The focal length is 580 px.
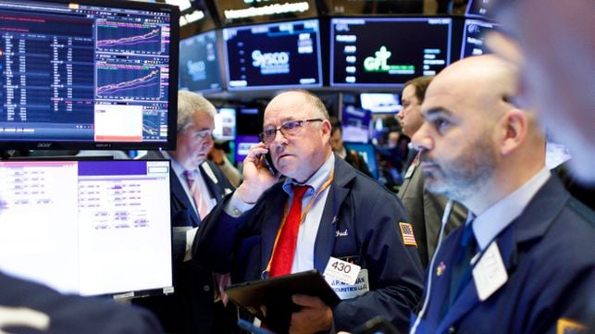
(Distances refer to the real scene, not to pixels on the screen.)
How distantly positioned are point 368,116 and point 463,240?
4625mm

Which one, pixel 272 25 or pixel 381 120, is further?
pixel 381 120

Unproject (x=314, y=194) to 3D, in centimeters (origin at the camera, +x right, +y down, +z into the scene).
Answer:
(7, 12, 251)

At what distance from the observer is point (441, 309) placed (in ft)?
5.10

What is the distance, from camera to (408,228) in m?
2.36

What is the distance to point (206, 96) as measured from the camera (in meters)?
6.89

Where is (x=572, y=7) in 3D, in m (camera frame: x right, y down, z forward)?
(0.23, -0.14, 0.49)

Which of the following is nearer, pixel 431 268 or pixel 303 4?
pixel 431 268

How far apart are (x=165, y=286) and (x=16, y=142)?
2.35ft

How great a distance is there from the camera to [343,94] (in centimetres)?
605

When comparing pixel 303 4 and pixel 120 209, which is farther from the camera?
pixel 303 4

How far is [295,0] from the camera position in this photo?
5.30 metres

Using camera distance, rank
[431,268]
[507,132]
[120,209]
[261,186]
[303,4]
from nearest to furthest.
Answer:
[507,132] → [431,268] → [120,209] → [261,186] → [303,4]

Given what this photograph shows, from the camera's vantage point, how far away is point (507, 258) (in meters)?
1.38

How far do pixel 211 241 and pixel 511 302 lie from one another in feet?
4.80

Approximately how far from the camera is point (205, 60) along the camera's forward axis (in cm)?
609

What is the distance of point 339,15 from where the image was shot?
5277 mm

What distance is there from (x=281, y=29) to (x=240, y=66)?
62 centimetres

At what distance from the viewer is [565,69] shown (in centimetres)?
52

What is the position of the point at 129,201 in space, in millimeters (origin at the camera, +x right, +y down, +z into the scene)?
(-603, 123, 2078)

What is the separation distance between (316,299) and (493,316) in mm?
886

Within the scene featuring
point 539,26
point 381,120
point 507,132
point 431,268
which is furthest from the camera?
point 381,120

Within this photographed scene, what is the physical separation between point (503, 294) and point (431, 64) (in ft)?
13.5
